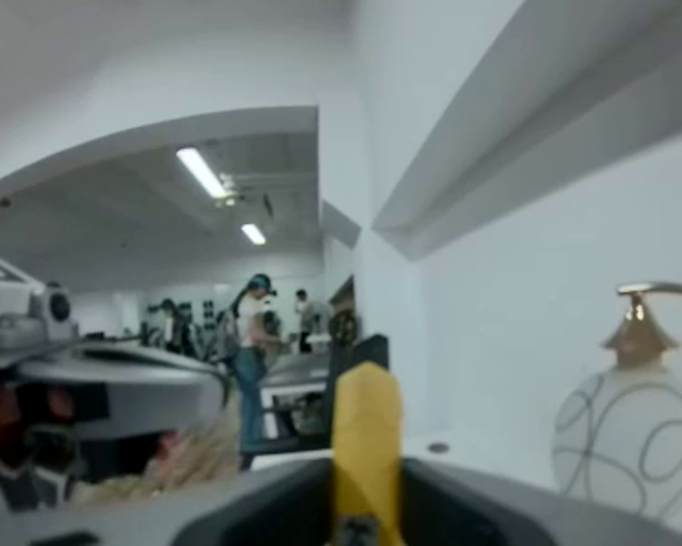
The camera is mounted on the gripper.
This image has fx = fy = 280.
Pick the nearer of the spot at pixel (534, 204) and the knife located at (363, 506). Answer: the knife located at (363, 506)
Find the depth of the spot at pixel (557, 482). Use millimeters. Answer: 143 millimeters
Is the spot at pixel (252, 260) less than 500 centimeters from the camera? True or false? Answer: false
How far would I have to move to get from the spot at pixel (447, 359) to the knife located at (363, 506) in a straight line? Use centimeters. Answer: 81.6 centimeters
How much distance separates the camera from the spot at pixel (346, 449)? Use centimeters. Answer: 9.6 centimeters
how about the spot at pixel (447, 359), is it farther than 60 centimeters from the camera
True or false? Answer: true
